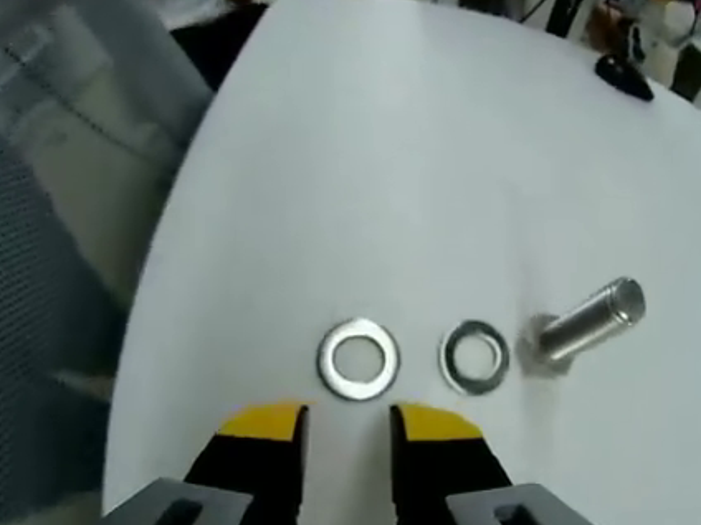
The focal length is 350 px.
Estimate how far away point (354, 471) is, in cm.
12.2
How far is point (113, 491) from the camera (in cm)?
10.6
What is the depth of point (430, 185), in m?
0.20
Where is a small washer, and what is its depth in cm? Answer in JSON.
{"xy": [351, 390], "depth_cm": 13.9}
